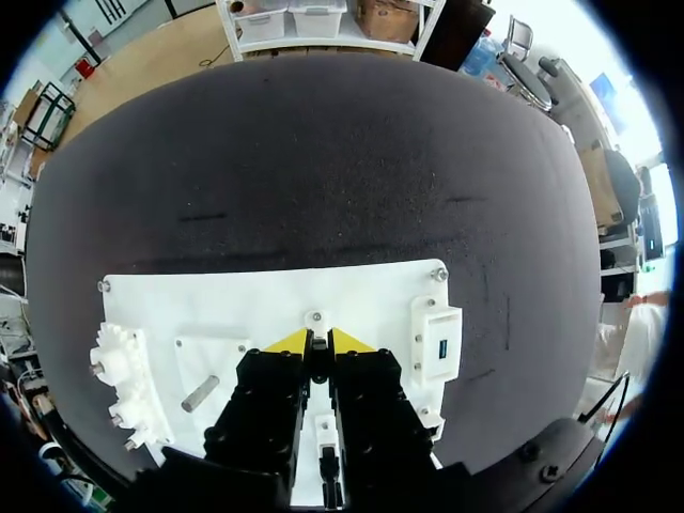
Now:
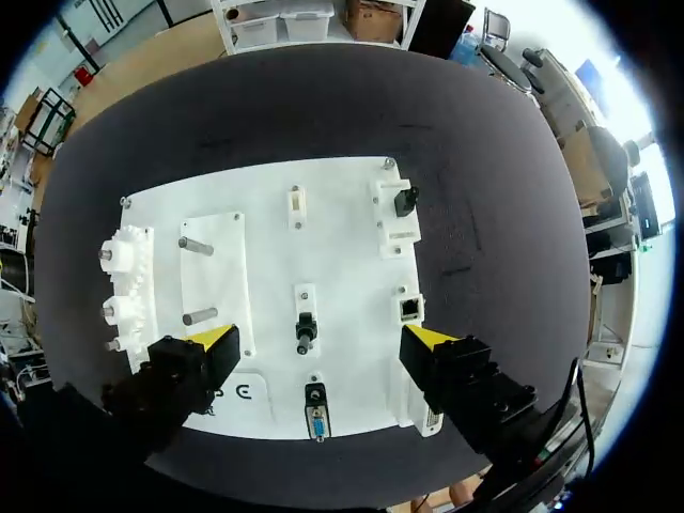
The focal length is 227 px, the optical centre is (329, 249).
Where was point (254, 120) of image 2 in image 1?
[253, 184]
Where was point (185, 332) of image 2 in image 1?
[201, 437]
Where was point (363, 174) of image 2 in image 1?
[405, 289]
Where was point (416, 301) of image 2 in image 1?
[437, 427]
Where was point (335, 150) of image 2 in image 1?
[368, 245]
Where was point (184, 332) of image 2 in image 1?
[200, 437]
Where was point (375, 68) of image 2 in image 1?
[418, 99]
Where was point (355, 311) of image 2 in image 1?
hidden
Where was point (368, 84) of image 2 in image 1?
[411, 127]
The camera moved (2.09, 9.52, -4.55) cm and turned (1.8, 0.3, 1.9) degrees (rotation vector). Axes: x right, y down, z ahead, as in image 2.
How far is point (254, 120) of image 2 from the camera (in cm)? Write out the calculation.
In image 1: (253, 184)
Lens distortion: too large to triangulate
Estimated depth ~ 20.0 cm
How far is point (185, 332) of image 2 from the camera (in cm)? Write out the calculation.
In image 1: (201, 437)
Lens distortion: too large to triangulate
Estimated depth ~ 15.8 cm
